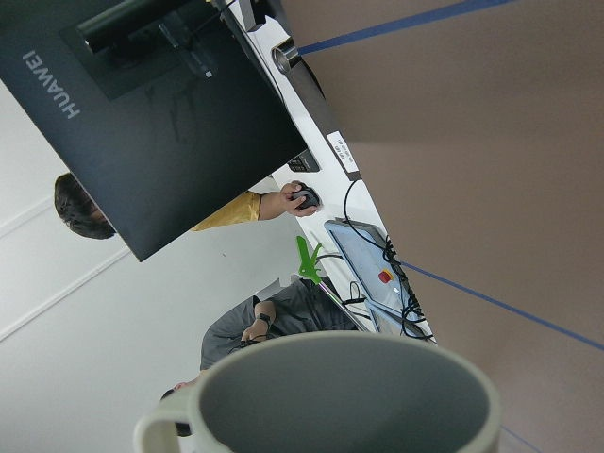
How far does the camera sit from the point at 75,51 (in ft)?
2.001

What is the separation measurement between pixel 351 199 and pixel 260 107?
41.1 cm

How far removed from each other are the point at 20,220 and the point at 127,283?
613 millimetres

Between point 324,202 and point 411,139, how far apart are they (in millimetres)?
644

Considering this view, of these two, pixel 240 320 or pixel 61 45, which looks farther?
pixel 240 320

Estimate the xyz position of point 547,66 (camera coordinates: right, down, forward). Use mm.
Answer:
(195, -126, 347)

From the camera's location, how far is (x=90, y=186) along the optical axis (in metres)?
0.591

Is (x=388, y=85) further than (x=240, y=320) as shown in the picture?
No

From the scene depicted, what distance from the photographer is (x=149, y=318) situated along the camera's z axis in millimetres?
2511

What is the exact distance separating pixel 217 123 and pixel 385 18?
0.305m

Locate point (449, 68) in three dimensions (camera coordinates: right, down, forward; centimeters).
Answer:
(14.3, -15.3, 42.6)

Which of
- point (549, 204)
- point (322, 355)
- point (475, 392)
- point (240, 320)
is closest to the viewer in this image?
point (475, 392)

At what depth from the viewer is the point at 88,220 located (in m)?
1.130

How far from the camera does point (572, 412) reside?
2.073 ft

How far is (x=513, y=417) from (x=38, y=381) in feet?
7.758

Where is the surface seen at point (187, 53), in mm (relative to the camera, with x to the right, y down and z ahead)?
(-175, -260, 661)

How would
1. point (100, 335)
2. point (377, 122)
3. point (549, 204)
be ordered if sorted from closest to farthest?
point (549, 204) < point (377, 122) < point (100, 335)

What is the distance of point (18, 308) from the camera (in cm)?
218.6

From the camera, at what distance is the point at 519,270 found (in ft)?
1.741

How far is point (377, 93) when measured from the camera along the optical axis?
540mm

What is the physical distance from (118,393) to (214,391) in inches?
107.29

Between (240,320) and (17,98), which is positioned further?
(240,320)

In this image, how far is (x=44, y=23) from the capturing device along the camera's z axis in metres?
0.606
